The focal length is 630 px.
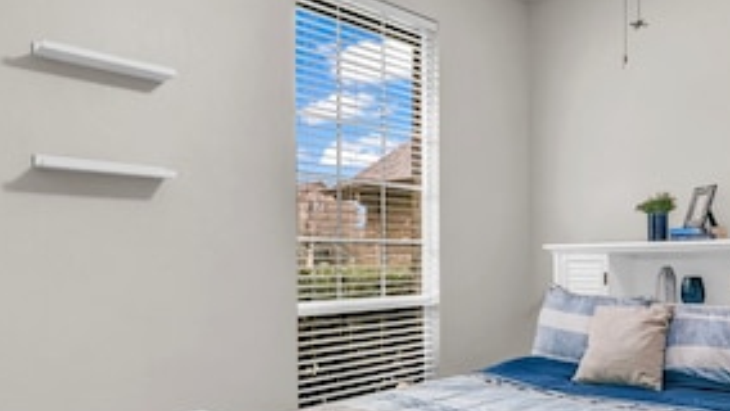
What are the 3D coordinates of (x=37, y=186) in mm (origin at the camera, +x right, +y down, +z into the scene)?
(-1050, -40, 2510)

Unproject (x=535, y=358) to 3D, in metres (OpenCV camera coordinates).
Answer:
(0.86, 0.77, 3.01)

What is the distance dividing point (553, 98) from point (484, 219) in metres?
0.91

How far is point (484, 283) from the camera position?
3762 mm

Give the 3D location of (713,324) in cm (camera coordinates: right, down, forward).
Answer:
(149, 50, 241)

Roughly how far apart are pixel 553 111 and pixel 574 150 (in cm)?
31

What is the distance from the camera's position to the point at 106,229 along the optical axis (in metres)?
2.62

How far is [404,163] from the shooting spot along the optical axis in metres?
3.59

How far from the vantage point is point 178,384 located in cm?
271

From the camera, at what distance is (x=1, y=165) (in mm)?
2456

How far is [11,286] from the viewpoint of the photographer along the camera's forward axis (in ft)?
7.96

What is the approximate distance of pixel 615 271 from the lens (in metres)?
3.23

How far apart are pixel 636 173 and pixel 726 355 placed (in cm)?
136

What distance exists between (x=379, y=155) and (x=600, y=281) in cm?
137

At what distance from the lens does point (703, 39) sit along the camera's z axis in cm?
311

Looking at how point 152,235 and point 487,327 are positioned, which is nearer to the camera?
point 152,235

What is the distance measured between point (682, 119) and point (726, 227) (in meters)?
0.64

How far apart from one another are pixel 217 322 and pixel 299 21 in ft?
4.74

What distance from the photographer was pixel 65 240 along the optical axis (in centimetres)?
253

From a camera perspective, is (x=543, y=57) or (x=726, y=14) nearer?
(x=726, y=14)

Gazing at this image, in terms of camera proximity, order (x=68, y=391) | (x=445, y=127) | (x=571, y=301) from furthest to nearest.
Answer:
(x=445, y=127) → (x=571, y=301) → (x=68, y=391)

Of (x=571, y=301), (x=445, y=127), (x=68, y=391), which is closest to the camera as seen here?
(x=68, y=391)

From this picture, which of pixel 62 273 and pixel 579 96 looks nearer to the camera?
pixel 62 273
